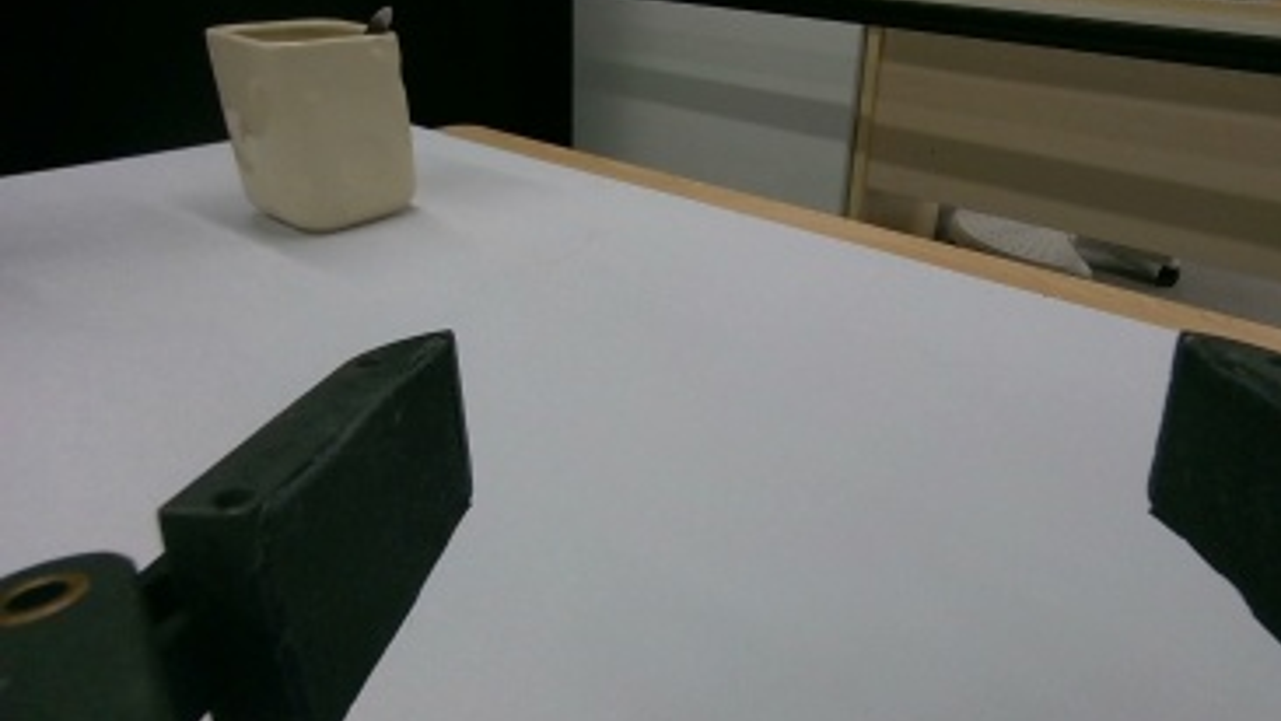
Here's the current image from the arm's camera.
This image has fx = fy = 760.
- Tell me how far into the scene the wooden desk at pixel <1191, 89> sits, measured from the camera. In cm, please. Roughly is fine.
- It's about 120 centimeters away.
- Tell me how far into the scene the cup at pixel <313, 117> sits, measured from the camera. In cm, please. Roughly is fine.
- It's about 41 centimeters away.
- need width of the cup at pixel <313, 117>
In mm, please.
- Maybe 98 millimeters.
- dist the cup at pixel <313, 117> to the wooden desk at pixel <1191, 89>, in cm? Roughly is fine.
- I get 126 centimeters.
